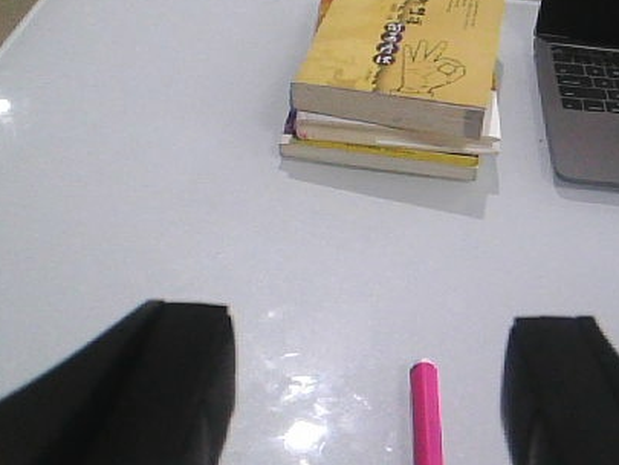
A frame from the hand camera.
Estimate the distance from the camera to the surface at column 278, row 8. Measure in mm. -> Roughly 748 mm
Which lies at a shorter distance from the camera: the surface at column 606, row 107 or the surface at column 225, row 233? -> The surface at column 225, row 233
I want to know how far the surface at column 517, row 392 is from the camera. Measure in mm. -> Roughly 103 mm
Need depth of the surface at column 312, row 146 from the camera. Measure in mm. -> Roughly 574 mm
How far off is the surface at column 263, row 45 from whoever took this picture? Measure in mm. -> Roughly 700 mm
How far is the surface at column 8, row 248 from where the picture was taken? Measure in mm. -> Roughly 517 mm
